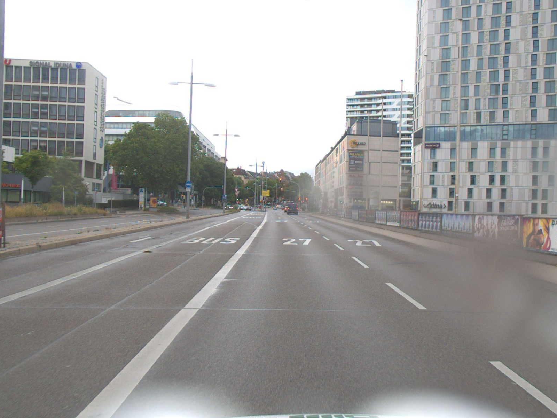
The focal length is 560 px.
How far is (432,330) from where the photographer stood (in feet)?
23.1

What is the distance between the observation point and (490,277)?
40.8 ft

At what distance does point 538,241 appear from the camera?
15267 millimetres

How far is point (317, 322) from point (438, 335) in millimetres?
1589

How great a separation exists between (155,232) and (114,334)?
23515 mm

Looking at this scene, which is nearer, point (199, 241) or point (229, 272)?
point (229, 272)

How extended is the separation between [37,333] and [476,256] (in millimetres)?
12530

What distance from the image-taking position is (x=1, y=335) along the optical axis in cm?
673

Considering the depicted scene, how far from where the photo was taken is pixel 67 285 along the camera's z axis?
10.9 meters

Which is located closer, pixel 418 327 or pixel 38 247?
pixel 418 327

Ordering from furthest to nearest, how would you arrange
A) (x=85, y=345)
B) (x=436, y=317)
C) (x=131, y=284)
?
(x=131, y=284) → (x=436, y=317) → (x=85, y=345)

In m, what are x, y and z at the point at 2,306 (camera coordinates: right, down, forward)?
(-4.11, 1.38, 8.58)

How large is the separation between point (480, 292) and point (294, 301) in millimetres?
3562

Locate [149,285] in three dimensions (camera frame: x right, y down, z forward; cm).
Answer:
(-244, 138, 1076)

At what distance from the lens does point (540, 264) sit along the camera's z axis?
44.7ft

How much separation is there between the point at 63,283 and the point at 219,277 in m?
3.04

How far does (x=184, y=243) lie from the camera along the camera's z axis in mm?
22421

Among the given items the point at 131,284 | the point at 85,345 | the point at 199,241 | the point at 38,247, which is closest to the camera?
the point at 85,345

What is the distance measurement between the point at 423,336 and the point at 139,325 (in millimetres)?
3550

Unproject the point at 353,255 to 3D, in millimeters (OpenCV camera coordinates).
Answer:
(2368, 1385, 17535)

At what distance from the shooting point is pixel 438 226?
24.5 meters

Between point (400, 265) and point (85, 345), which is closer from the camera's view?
point (85, 345)

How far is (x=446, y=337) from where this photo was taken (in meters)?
6.60
